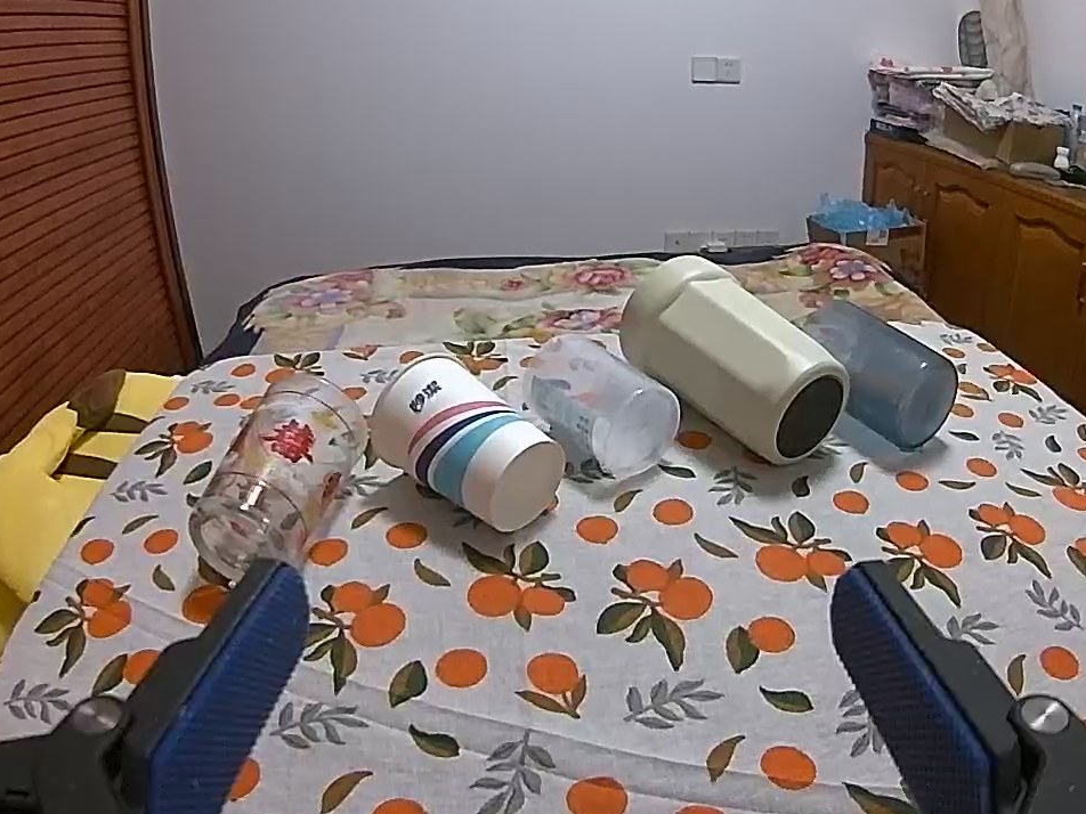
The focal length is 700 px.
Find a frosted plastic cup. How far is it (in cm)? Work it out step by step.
Position in the image: (613, 422)
Edge pixels: (531, 367), (660, 455)
Size in the image = √((660 - 531)² + (455 - 367)²) = 156 px
True size ≈ 9.1 cm
Depth = focal length × true size / size in the image = 700 × 9.1 / 156 = 40.8 cm
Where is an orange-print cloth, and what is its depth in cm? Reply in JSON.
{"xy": [568, 776], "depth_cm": 22.1}
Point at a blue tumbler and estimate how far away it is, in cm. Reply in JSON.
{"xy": [905, 385], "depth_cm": 38.5}
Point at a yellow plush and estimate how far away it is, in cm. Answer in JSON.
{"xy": [23, 504], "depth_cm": 44.5}
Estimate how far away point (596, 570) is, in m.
0.32
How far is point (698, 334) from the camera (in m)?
0.41
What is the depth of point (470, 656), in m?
0.27
